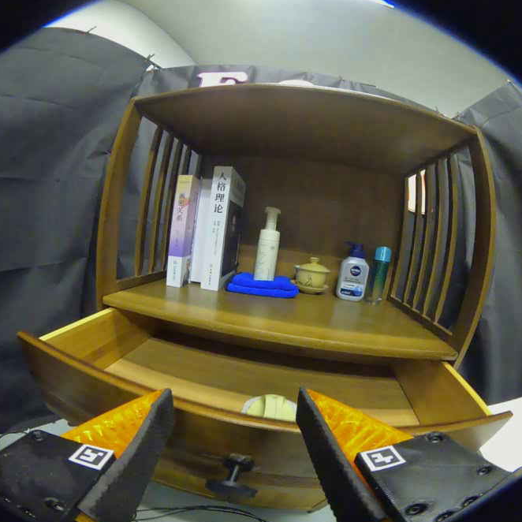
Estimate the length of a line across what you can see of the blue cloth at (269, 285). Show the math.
Physical span ≈ 13.5 cm
Edges: (228, 282), (298, 288)
Span in the image = √((298 - 228)² + (288 - 282)²) = 70 px
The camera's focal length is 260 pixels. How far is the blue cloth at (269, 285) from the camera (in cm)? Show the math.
Distance from the camera = focal length × physical span / span in the image = 260 × 13.5 / 70 = 50.1 cm
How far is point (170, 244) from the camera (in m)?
0.463
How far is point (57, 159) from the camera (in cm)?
64.1
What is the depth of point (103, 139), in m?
0.778
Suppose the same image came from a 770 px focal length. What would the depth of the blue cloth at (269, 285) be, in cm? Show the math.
Distance from the camera = focal length × physical span / span in the image = 770 × 13.5 / 70 = 148.5 cm
